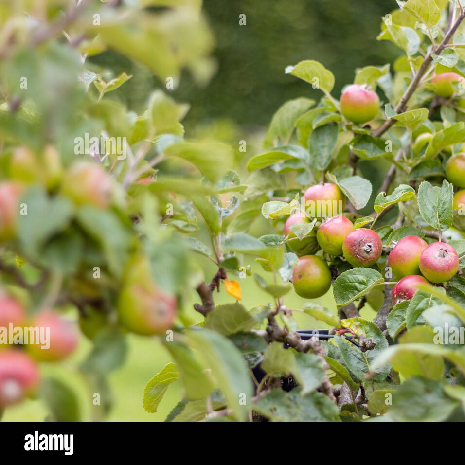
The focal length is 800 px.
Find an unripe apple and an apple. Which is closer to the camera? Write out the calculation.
Unripe apple: pixel (144, 300), depth ≈ 54.8 cm
Apple: pixel (406, 257), depth ≈ 80.7 cm
Comparison: 54.8 < 80.7
Closer: unripe apple
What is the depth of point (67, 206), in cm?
53.1
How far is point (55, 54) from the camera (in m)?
0.543
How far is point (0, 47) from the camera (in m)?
0.549
